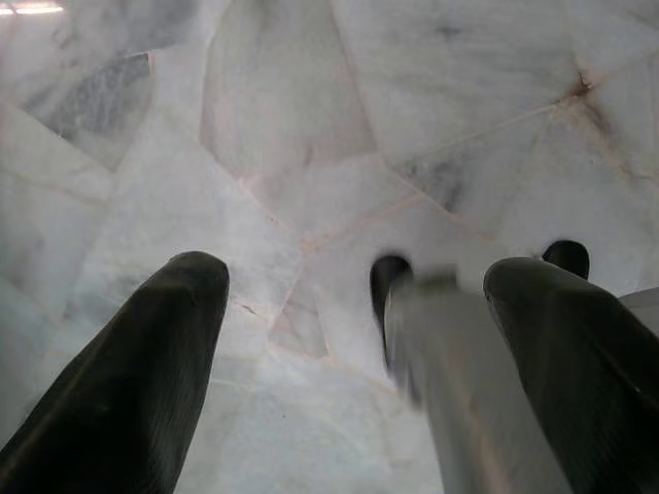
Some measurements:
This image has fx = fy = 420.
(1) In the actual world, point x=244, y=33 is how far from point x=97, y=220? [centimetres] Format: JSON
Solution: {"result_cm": 37.2}
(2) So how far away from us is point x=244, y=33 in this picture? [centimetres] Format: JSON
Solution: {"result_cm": 63.2}
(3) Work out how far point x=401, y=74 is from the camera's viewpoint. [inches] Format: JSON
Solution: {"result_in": 24.5}
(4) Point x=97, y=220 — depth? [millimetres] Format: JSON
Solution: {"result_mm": 661}
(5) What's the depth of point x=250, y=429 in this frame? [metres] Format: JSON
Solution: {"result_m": 0.670}
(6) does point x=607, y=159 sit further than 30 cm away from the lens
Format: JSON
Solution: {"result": true}
